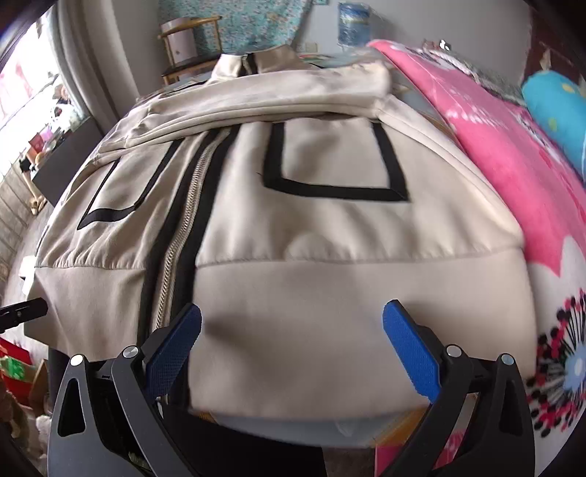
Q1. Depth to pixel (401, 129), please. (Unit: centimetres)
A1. It's about 18.9 centimetres away.

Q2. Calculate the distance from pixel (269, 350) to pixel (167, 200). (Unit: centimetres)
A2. Roughly 14.5 centimetres in a straight line.

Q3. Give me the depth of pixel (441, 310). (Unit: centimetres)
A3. 10.2 centimetres, roughly.

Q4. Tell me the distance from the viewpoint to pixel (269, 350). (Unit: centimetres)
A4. It's roughly 10.7 centimetres from the lens.

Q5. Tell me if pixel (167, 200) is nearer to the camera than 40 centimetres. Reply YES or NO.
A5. YES.

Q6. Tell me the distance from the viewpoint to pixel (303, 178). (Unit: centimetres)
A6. The depth is 16.8 centimetres.

